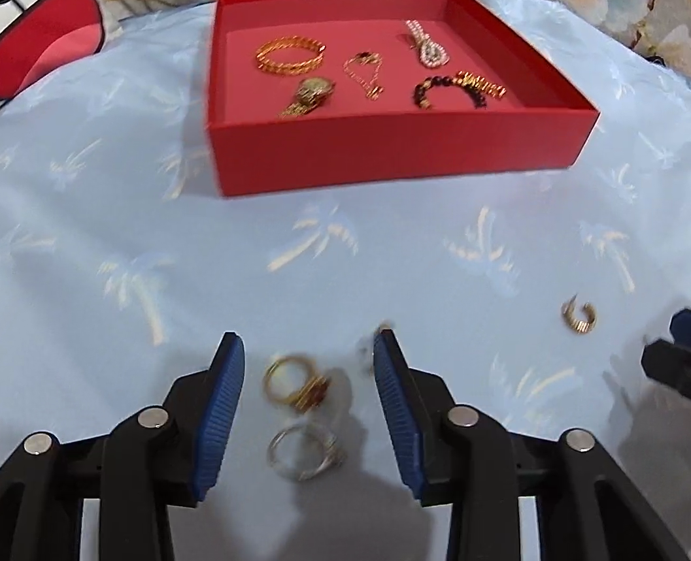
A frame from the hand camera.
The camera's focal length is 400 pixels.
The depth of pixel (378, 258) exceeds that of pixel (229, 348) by 7.9 cm.
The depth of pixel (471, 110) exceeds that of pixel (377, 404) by 4.5 cm.
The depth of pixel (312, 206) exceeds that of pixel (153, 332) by 5.5 cm.
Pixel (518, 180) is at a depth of 23.6 cm.
